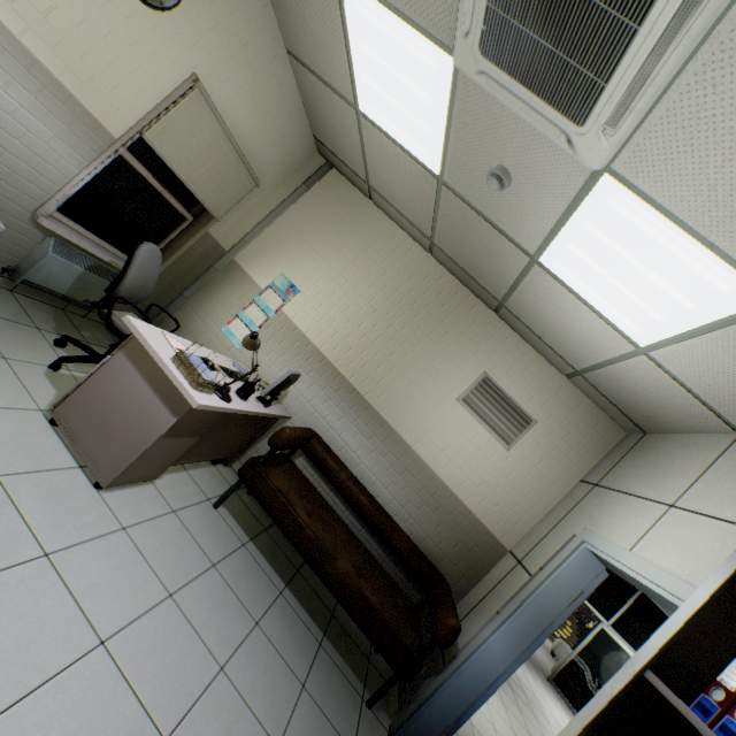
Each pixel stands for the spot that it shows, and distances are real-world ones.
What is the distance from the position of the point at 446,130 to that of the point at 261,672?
12.2 ft

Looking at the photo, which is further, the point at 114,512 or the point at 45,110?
the point at 45,110

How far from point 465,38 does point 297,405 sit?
11.0 ft

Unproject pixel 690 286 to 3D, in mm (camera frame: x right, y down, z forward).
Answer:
(1706, -429, 1946)

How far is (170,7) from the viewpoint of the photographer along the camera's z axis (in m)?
2.56

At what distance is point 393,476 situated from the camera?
3.90m

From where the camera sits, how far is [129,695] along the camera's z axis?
1.61 meters

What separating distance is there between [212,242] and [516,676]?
9178 millimetres

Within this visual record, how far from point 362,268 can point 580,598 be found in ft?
12.2

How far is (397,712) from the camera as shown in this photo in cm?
296

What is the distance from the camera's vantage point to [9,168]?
264 cm

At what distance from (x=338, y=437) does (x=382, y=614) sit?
1.69 metres

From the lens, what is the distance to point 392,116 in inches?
113

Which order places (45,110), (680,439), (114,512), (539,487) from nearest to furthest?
(114,512) < (45,110) < (680,439) < (539,487)

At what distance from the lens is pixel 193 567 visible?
2.49 metres

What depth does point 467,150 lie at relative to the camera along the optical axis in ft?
8.20

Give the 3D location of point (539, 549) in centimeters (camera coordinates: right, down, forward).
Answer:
(152, 160, 325)

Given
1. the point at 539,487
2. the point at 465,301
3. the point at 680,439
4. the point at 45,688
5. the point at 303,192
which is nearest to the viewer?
the point at 45,688

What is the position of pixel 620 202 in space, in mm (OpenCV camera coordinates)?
(1306, -854, 1904)

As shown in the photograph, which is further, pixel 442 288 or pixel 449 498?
pixel 442 288

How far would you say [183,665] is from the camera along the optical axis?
6.28 ft

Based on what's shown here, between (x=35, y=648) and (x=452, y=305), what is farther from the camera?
(x=452, y=305)

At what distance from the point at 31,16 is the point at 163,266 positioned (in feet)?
7.44
